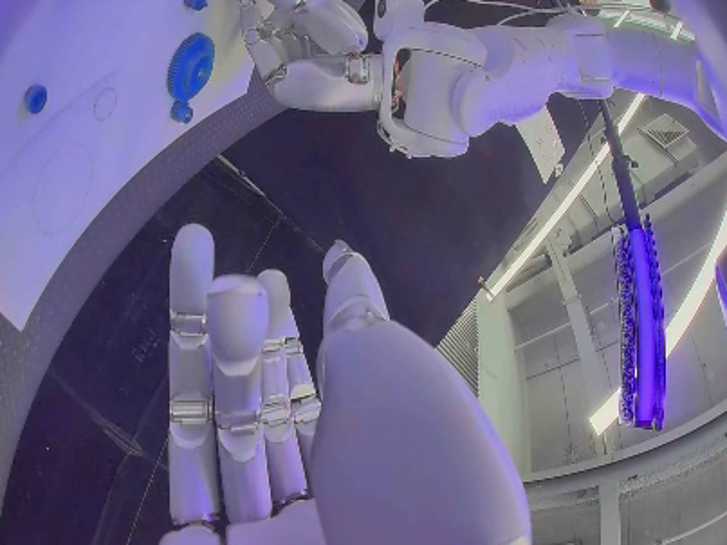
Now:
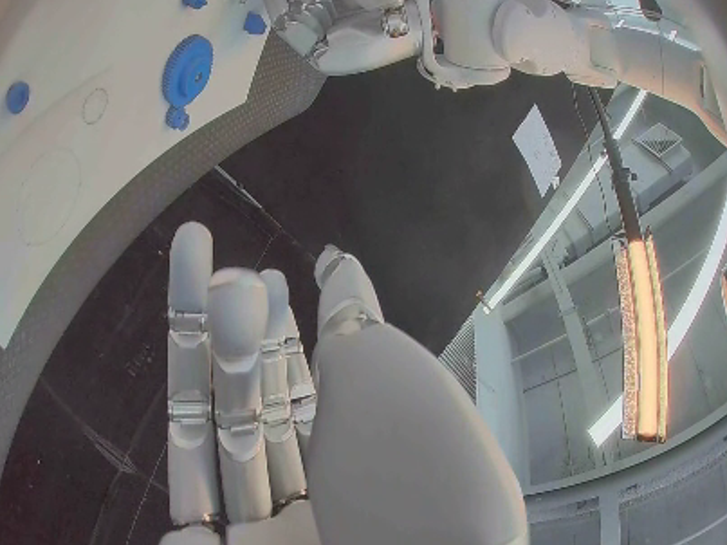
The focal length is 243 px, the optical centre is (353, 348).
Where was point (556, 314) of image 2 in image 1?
[560, 303]
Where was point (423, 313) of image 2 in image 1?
[424, 298]
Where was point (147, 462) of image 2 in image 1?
[153, 446]
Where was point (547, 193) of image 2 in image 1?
[549, 181]
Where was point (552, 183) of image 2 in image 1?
[555, 170]
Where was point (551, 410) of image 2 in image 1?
[553, 398]
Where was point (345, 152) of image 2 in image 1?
[346, 139]
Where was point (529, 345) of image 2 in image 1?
[533, 333]
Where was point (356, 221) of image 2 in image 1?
[357, 206]
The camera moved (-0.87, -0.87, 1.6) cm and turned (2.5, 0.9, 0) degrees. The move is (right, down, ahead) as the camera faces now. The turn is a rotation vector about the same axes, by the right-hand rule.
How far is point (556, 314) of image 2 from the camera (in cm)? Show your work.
Match in image 1: (560, 303)
Lens distortion: too large to triangulate
Depth by eye ≈ 230.8 cm
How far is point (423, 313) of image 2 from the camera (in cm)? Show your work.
Match in image 1: (424, 298)
Lens distortion: too large to triangulate
Depth by eye ≈ 120.0 cm
